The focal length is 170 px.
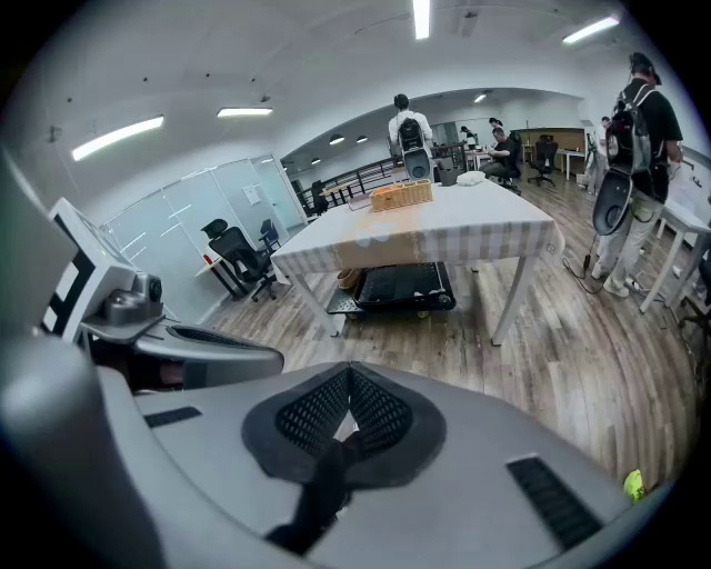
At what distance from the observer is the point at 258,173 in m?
3.594

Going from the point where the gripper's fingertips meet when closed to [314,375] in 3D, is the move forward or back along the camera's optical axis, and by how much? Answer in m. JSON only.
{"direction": "back", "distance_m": 0.022}

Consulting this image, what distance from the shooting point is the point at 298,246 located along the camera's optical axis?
0.811 meters

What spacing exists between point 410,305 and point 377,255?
54.1cm

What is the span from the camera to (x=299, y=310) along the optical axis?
67.23 inches

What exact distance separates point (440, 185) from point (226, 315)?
3.096 metres

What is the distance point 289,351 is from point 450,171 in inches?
68.34

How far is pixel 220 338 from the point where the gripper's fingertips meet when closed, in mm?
112

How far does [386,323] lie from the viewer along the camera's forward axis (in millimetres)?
1198

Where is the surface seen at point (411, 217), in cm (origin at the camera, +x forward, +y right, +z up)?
(63.0, 23.2, 25.3)

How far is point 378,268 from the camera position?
4.768 feet

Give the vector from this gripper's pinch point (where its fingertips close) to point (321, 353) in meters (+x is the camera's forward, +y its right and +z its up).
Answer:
(1.063, -0.228, -0.490)

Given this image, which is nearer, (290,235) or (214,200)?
(214,200)

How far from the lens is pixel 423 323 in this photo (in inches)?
42.74

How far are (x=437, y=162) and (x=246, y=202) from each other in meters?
4.014

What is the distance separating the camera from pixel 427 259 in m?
0.570

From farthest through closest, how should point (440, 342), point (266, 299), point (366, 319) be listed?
point (266, 299)
point (366, 319)
point (440, 342)

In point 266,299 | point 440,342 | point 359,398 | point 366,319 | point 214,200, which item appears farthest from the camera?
point 214,200

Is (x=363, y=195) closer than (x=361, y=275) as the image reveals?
Yes

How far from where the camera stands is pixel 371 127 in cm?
369.4

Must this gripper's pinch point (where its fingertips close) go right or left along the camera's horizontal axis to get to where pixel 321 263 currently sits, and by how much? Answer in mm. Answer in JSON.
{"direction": "left", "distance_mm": 139}

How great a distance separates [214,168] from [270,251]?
106.32 inches

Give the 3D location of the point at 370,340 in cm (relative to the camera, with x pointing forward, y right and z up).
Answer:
(112.8, 11.8, -42.0)

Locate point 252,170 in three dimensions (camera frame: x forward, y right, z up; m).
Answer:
(3.379, -2.510, 2.736)

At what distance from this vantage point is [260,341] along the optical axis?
1.509m

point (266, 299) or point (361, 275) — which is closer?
point (361, 275)

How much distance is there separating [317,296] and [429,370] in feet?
4.360
